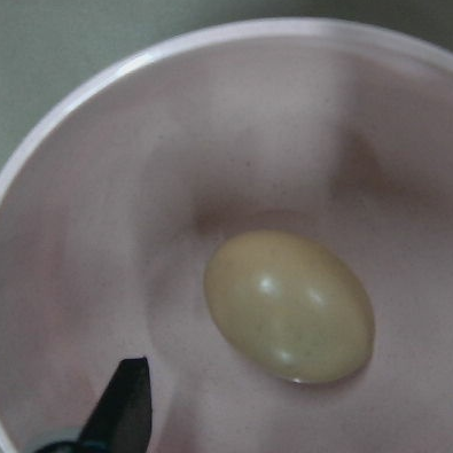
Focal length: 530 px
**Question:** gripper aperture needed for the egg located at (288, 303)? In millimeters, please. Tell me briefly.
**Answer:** Approximately 40 millimetres.

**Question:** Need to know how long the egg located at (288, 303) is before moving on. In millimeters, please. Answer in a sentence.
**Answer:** It measures roughly 57 millimetres.

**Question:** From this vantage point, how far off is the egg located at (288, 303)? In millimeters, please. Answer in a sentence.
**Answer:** That's 157 millimetres.

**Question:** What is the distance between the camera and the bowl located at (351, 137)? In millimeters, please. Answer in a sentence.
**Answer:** The depth is 168 millimetres.

